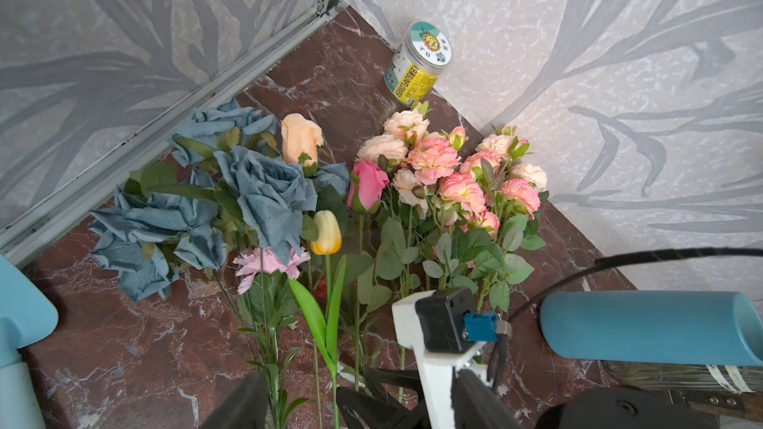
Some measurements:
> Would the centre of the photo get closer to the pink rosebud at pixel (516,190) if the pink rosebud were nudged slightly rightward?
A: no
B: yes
A
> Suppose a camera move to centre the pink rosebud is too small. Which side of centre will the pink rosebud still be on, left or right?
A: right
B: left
A
